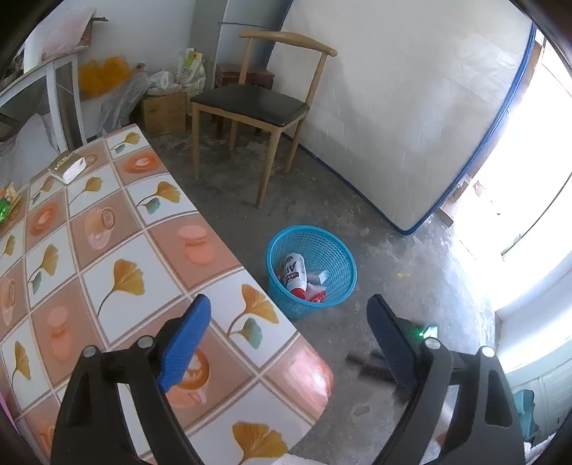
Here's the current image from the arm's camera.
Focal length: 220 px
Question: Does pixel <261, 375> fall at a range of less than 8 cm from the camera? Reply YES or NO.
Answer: NO

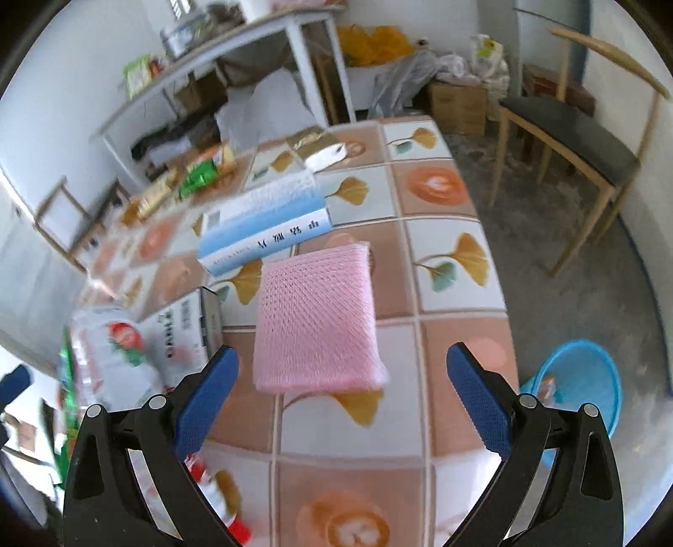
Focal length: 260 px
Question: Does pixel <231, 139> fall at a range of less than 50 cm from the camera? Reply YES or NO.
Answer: NO

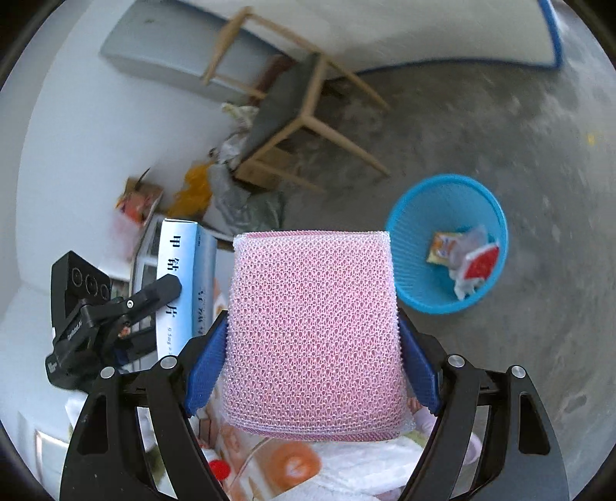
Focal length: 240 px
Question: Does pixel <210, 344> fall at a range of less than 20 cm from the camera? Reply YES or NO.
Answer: YES

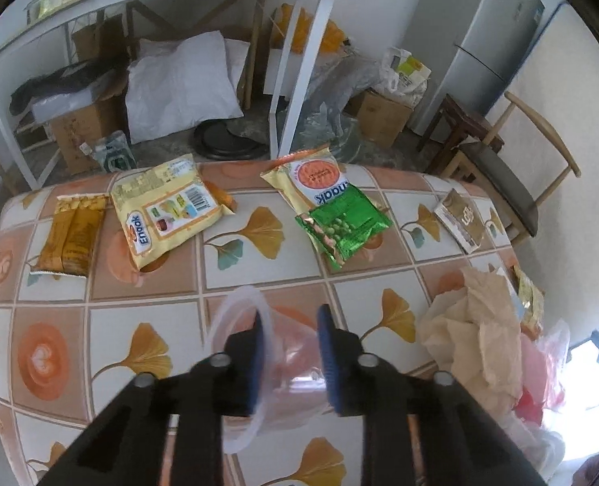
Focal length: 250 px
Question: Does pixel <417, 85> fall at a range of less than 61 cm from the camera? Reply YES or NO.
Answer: NO

